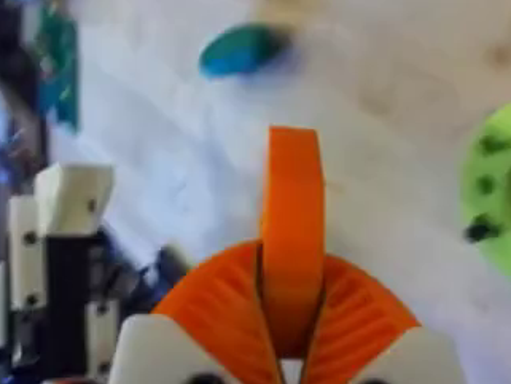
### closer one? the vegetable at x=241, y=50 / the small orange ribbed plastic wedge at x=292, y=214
the small orange ribbed plastic wedge

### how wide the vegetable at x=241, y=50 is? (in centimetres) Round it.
about 3 cm

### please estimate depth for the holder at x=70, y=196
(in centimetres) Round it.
about 35 cm

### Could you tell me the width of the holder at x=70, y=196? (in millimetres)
about 46 mm

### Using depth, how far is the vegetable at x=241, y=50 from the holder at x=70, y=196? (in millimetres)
about 153 mm

